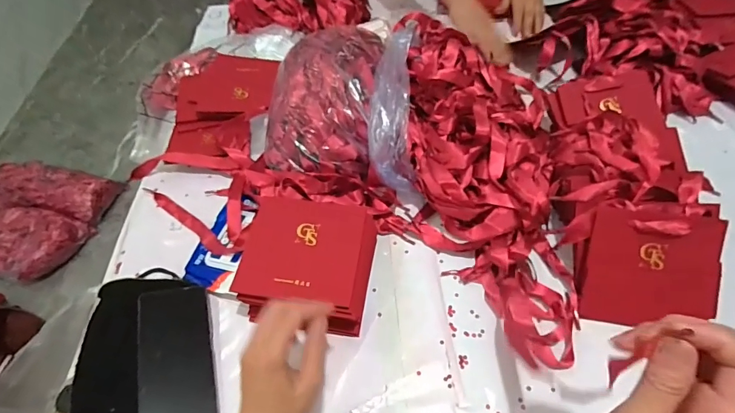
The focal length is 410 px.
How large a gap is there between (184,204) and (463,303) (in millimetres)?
441

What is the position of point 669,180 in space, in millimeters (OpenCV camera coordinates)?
(381, -32, 517)

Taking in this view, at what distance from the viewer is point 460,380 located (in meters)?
0.465

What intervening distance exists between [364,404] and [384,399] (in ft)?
0.077

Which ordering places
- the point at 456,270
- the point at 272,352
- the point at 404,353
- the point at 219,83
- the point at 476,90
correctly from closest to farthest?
the point at 272,352 < the point at 404,353 < the point at 456,270 < the point at 476,90 < the point at 219,83

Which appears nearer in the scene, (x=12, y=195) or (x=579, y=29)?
(x=579, y=29)

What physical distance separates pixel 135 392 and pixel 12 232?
4.621 feet

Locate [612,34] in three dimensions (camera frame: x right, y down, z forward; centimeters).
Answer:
(42.5, -29.8, 71.0)

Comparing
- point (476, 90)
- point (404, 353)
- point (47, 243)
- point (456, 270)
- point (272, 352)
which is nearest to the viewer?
point (272, 352)

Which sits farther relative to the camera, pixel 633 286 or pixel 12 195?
pixel 12 195

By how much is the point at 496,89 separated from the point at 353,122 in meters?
0.256

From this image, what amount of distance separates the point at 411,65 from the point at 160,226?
46.4 centimetres

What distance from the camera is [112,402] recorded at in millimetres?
439

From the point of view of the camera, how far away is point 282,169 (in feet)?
1.992

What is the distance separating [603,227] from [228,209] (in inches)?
19.35

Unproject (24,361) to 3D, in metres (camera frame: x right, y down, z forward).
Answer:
(-0.448, 0.203, 0.535)

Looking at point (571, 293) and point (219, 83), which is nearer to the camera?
point (571, 293)

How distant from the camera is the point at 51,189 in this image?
1586 mm

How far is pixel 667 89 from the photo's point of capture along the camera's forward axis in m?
0.683

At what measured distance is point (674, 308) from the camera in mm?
487

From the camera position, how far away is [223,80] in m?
0.743

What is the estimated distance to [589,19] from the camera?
0.732m

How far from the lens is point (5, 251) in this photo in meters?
1.418
